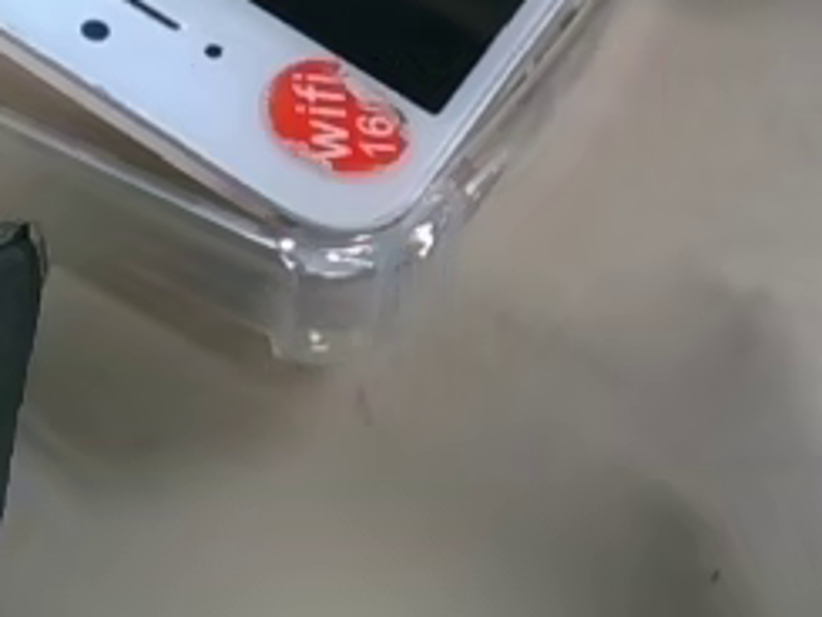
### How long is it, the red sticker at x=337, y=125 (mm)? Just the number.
12

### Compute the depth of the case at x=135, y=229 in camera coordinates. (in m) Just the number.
0.106

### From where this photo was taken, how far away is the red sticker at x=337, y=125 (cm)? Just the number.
10.6

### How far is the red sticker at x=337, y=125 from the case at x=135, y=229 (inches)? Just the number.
0.7

